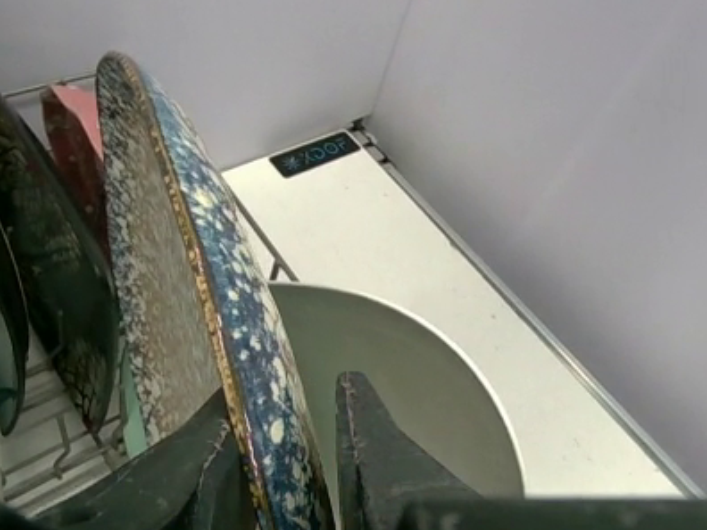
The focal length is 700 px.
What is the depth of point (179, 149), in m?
0.130
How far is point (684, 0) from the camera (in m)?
0.530
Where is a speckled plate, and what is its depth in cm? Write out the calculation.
Position in the image: (63, 268)
Edge pixels: (4, 99), (107, 407)
Size in the image = sqrt((107 - 4)**2 + (407 - 99)**2) = 325 px
Real size ~ 21.1 cm
Distance from the camera = focal length * real size / size in the image = 700 * 21.1 / 325 = 45.4 cm
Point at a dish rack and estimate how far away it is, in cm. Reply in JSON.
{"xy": [50, 459], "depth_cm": 52.9}
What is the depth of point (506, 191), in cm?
73.9
